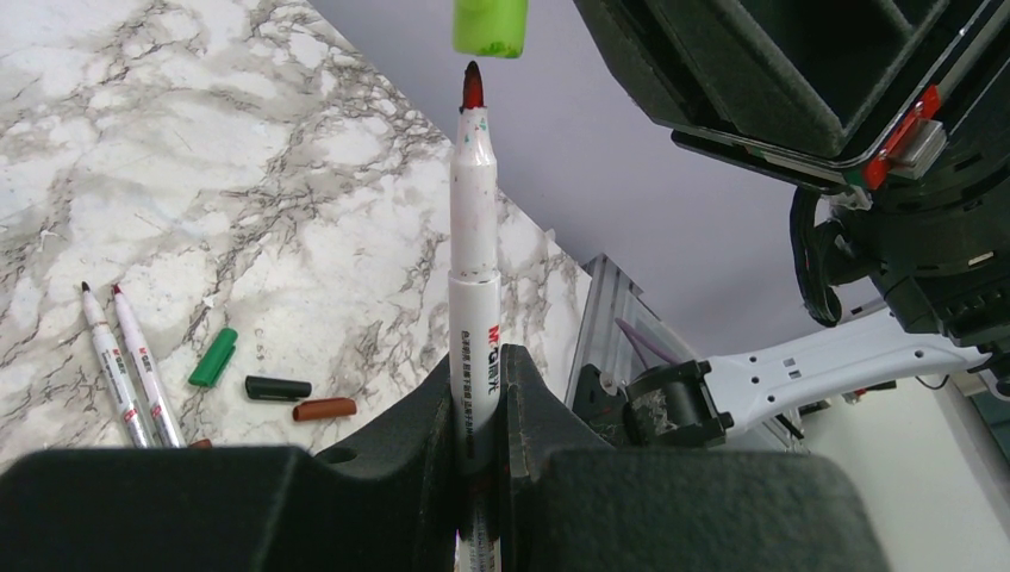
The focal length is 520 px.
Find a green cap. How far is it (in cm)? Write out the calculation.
Location: (209, 370)
Edge pixels: (199, 385), (235, 331)
Apparent span = sqrt((235 - 199)**2 + (385 - 331)**2) = 65 px
Actual span ~ 4.0 cm
Distance from the camera = focal length * actual span / apparent span = 520 * 4.0 / 65 = 32.0 cm
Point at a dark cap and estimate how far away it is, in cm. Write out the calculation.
Location: (265, 387)
Edge pixels: (246, 386), (308, 394)
Apparent span = sqrt((308 - 246)**2 + (394 - 386)**2) = 63 px
Actual span ~ 3.9 cm
Distance from the camera = focal length * actual span / apparent span = 520 * 3.9 / 63 = 32.2 cm
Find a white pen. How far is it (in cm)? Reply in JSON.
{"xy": [159, 408], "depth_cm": 28.5}
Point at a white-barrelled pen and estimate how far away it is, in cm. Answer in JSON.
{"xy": [474, 279], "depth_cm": 9.4}
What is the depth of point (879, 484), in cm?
198.5
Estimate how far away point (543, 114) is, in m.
0.64
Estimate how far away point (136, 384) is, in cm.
29.0
